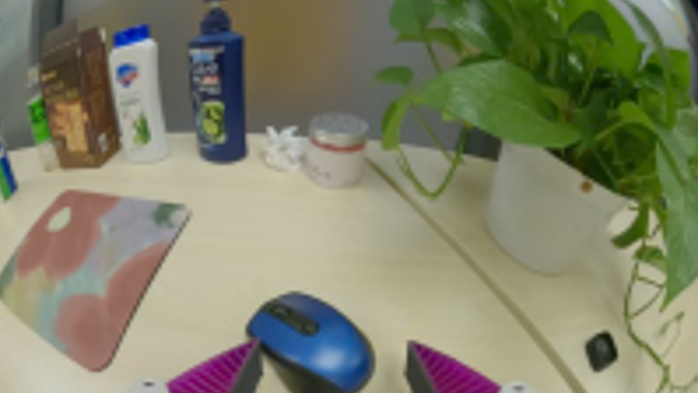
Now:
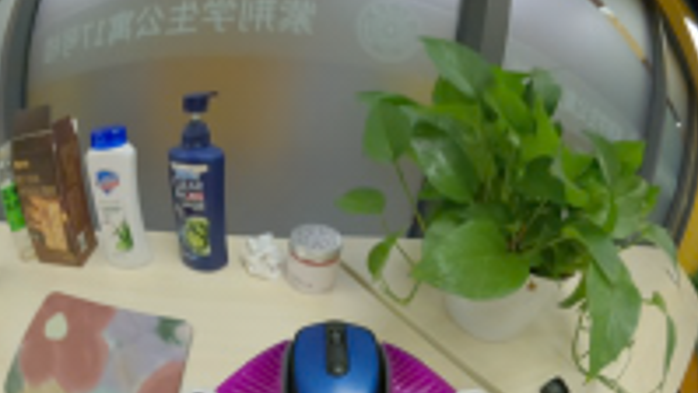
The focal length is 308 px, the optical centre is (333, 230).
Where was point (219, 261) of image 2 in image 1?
[236, 153]
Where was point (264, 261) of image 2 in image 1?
[284, 152]
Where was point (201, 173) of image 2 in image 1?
[217, 54]
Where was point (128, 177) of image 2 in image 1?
[147, 69]
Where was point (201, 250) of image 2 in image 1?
[216, 138]
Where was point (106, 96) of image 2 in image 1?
[141, 14]
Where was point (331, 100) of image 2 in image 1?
[369, 3]
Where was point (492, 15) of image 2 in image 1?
out of view
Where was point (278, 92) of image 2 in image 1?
out of view
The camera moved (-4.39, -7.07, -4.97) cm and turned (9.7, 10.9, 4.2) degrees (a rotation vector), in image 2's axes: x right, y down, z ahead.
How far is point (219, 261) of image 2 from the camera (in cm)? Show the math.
In image 1: (236, 153)
Lens distortion: small
Corrected for the turn = (236, 153) rotated by (-9.7, -10.9, -4.2) degrees = (166, 213)
Shift in x = 166 - 219 = -53 px
Pixels from centre = 166 - 333 = -167 px
Depth = (focal length * move right - pixels from centre * move ahead) / shift = (308 * (-4.39) - (-167) * (-4.97)) / (-53) = (-1352.12 - 829.99) / (-53) = -2182.11 / (-53) = 41.2 cm
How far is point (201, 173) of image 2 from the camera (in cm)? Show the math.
In image 1: (217, 54)
Lens distortion: too large to triangulate
Depth by eye: about 33.6 cm
